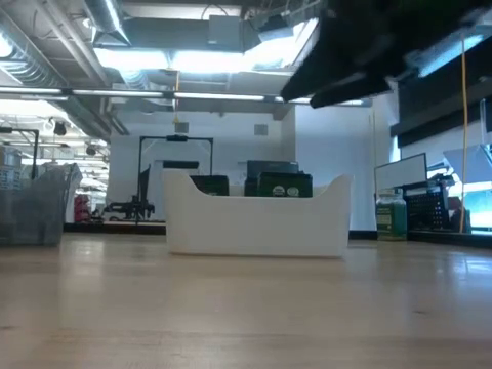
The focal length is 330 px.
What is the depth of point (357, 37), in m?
0.214
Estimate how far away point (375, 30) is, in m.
0.208
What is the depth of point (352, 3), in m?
0.214
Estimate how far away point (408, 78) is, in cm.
32.4
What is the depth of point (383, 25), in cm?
20.7
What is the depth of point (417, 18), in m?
0.249
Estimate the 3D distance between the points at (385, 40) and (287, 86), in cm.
9.8
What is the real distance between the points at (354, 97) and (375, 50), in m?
0.125
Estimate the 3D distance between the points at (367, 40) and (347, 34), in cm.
1.3
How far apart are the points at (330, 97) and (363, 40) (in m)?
0.143
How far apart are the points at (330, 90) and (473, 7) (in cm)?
13.4
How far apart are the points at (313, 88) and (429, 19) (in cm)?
9.2
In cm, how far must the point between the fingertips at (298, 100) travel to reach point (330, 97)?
4.0
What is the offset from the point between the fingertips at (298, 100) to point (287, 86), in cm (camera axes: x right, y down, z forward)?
-2.0, -0.4, -3.5
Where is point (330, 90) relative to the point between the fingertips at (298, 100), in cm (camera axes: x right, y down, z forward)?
3.7, -1.4, 1.3
